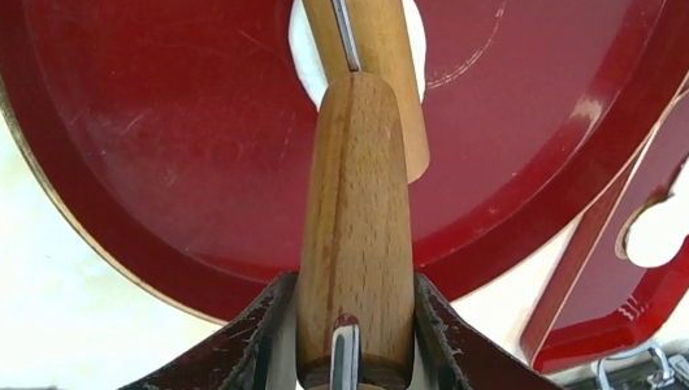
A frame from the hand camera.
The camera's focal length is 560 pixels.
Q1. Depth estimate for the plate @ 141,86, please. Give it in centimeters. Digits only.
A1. 19

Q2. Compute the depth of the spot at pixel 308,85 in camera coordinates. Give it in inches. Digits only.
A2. 8

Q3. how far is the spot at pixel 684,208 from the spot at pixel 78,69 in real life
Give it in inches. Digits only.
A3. 16

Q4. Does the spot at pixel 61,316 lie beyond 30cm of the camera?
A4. No.

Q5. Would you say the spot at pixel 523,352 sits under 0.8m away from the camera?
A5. Yes.

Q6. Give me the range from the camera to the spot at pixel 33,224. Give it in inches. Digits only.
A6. 8

